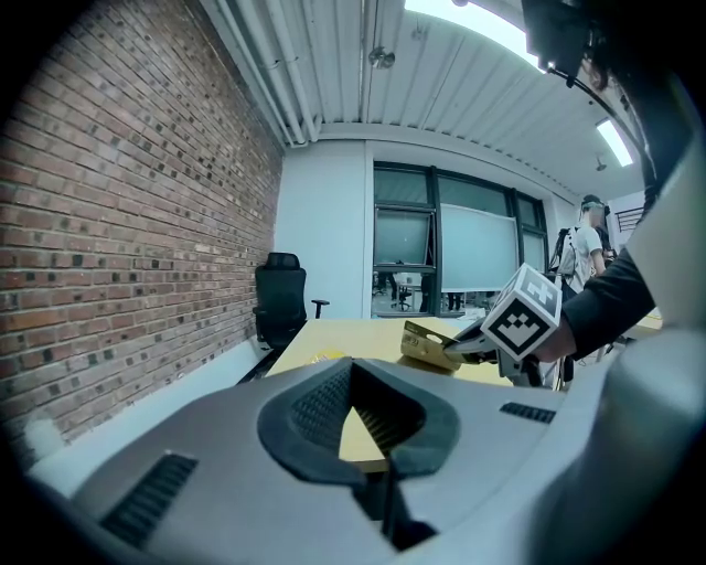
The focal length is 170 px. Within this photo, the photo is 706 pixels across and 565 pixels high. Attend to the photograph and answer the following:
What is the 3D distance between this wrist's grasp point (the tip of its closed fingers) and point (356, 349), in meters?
0.368

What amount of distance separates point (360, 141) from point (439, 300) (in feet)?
7.877

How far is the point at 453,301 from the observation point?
2.242m

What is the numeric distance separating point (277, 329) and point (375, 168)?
245.9cm

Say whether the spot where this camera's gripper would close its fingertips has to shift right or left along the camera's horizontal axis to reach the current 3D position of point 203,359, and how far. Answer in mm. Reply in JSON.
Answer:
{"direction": "left", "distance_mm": 947}

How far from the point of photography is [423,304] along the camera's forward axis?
2308 millimetres

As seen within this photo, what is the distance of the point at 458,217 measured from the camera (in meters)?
2.181

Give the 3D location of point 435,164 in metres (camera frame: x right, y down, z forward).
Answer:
(1.294, -1.760, 2.102)

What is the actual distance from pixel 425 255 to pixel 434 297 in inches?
23.82

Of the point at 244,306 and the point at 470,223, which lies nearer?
the point at 244,306

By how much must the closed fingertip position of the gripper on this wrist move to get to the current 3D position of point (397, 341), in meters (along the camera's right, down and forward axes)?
(0.141, 0.143, 0.391)

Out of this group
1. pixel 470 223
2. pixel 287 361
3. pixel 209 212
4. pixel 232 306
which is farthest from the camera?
pixel 470 223

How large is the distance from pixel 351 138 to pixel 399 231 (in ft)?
4.596

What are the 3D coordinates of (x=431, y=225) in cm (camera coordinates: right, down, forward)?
(116.2, -77.5, 219.2)

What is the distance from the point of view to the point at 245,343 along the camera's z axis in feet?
4.176

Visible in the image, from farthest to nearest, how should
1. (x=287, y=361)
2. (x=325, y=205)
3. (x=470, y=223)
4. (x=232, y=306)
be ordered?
(x=470, y=223)
(x=325, y=205)
(x=232, y=306)
(x=287, y=361)

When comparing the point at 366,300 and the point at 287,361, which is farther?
the point at 366,300

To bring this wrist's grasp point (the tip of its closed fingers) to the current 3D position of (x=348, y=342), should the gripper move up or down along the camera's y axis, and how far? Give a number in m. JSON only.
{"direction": "down", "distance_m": 0.140}

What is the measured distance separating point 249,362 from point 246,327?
12.56 inches

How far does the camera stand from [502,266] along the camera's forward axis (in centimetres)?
221.2

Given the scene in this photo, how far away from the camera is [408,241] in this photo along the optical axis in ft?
7.322

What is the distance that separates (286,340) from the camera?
3.948 feet

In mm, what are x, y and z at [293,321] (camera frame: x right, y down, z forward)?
(-587, 436, 1653)

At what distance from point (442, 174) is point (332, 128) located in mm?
1760

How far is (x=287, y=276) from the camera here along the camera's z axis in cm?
164.3

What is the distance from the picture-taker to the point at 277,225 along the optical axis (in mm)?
1829

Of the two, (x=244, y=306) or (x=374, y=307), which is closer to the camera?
(x=244, y=306)
